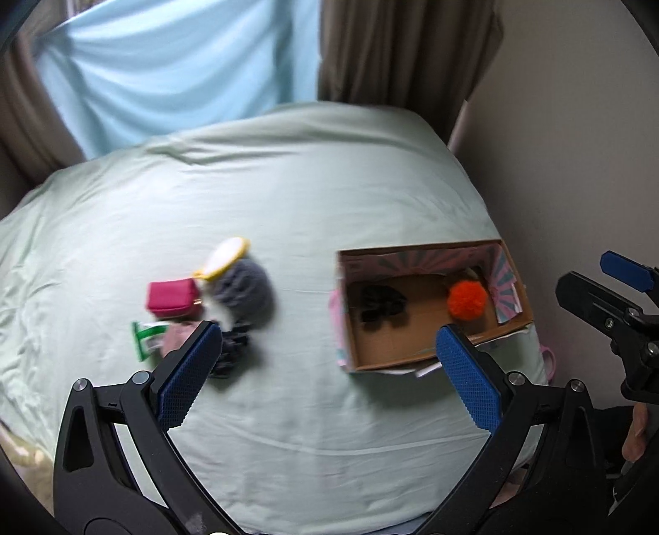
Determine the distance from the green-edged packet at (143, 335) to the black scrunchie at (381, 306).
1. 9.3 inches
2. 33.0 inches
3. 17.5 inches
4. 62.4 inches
3. 17.5 inches
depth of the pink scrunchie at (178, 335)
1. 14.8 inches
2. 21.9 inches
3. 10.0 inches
1. 14.8 inches
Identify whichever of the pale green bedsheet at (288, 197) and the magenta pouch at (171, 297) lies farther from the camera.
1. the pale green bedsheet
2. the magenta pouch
1. the pale green bedsheet
